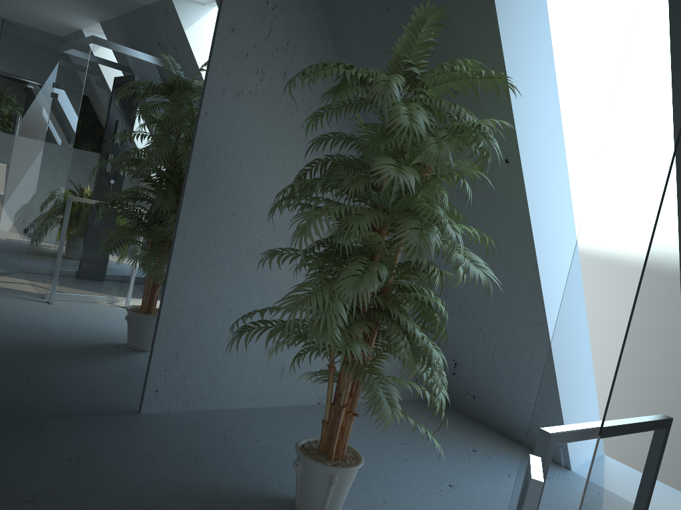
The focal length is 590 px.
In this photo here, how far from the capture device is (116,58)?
8.52 feet

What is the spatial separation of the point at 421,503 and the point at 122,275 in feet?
5.75

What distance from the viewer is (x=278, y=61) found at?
306 centimetres

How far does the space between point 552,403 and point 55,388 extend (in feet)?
8.59

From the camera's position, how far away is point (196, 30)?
110 inches

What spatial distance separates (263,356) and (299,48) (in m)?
1.71

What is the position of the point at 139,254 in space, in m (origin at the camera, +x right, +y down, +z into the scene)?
(-0.96, 0.00, 2.84)

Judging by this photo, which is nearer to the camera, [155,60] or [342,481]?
[342,481]

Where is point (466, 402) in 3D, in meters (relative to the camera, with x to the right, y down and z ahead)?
(0.87, 1.02, 4.08)

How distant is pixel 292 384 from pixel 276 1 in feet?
7.02

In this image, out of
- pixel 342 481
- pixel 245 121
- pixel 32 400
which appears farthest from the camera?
pixel 245 121

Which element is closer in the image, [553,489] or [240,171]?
[553,489]

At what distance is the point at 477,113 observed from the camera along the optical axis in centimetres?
270

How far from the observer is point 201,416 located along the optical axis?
3114 mm

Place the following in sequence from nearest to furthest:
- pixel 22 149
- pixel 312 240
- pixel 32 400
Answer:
pixel 312 240 < pixel 22 149 < pixel 32 400

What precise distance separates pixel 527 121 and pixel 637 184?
6.90 ft

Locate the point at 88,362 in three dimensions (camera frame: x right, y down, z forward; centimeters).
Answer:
(-119, 51, 279)

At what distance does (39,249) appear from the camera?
2564mm

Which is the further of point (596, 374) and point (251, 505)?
point (251, 505)

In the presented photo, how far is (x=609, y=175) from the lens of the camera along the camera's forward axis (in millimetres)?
645

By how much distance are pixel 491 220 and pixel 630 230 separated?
2.39 metres

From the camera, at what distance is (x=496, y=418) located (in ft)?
12.7

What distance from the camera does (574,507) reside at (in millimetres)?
661
